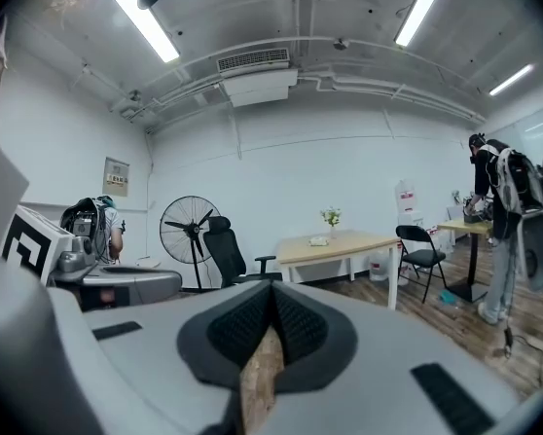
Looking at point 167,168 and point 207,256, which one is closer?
point 207,256

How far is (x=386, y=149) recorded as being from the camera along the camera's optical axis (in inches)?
73.53

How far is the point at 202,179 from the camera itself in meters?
2.124

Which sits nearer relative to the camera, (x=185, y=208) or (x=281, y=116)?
(x=185, y=208)

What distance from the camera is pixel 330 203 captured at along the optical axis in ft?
6.401

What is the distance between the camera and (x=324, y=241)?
1.219 metres

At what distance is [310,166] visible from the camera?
6.496 ft

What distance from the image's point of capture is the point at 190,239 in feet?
5.149

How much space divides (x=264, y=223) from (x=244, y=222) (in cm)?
27.9

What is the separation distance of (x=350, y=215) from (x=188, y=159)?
268.0cm

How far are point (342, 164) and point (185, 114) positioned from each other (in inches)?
108.59

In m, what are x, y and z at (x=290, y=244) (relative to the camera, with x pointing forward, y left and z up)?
(1.538, -0.200, -0.291)

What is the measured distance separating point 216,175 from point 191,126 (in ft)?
3.657

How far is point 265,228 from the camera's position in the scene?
203.6cm

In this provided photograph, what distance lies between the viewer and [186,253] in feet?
4.967

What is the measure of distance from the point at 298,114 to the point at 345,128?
79.5 centimetres

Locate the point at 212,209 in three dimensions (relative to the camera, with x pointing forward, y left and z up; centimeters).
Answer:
(175.0, 72.8, 9.3)

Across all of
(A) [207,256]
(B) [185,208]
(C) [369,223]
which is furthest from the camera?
(C) [369,223]

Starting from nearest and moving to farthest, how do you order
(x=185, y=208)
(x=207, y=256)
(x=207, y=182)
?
(x=185, y=208)
(x=207, y=256)
(x=207, y=182)

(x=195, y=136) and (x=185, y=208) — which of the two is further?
(x=195, y=136)

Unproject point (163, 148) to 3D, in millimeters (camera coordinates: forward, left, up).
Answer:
(2194, 1975, 1241)

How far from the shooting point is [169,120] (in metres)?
2.063

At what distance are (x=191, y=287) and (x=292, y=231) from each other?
6.059ft
